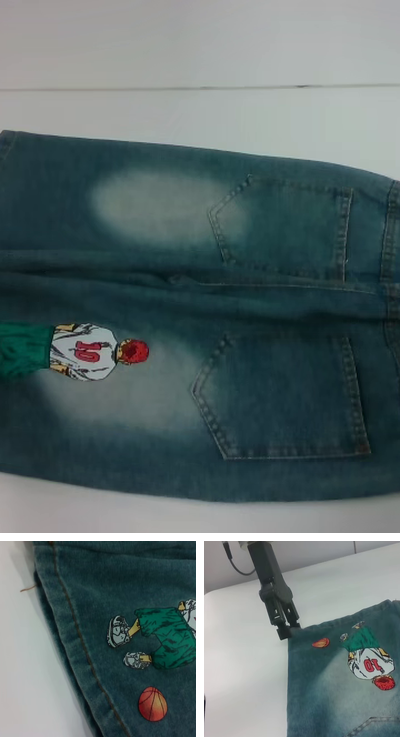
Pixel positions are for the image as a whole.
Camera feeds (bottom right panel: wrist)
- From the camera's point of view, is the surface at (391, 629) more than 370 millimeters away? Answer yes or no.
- Yes.
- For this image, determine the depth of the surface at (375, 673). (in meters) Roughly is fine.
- Depth: 0.42 meters.
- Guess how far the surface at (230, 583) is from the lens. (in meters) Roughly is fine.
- The depth is 0.85 meters.
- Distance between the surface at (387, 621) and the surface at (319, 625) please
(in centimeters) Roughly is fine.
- The distance is about 11 centimeters.
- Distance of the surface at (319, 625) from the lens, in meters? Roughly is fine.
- Approximately 0.57 meters.
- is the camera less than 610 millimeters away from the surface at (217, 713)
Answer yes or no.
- Yes.
